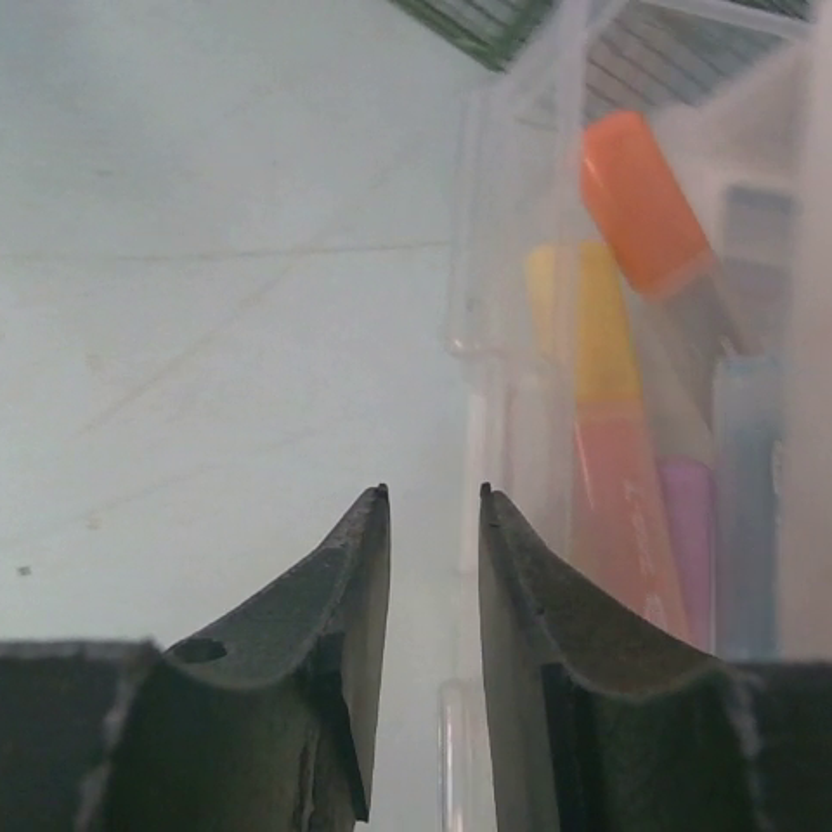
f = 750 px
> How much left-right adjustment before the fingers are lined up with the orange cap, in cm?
right 5.5
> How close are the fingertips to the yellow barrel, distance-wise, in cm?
7.6
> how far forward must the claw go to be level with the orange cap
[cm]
9.3
